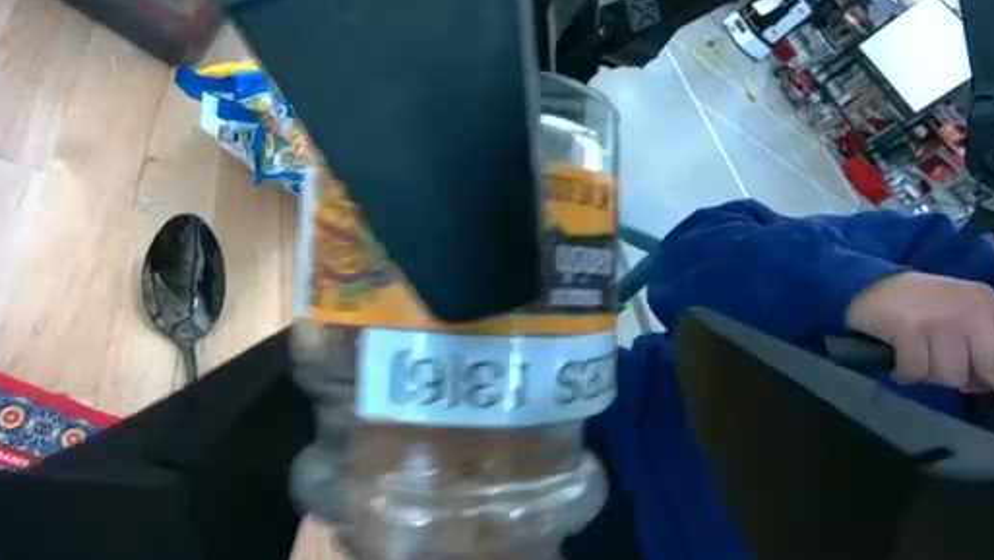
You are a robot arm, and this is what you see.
In this picture, how far from the camera is the black spoon?
A. 11.5 cm
B. 19.5 cm
C. 32.8 cm
-> C.
width check, the black spoon vs 8.4 cm: is it wider
A. Yes
B. No
-> B.
Let me know the depth of the jar @ (450,473).
A. 11.9 cm
B. 22.1 cm
C. 41.3 cm
D. 6.4 cm
-> D.
If you measured the black spoon with a tape, what would you get along its longest side?
A. 7.7 cm
B. 31.1 cm
C. 15.5 cm
D. 62.5 cm
-> A.
Please estimate how far the jar @ (450,473) lies from the black spoon @ (183,268).
A. 18.0 cm
B. 30.0 cm
-> B.
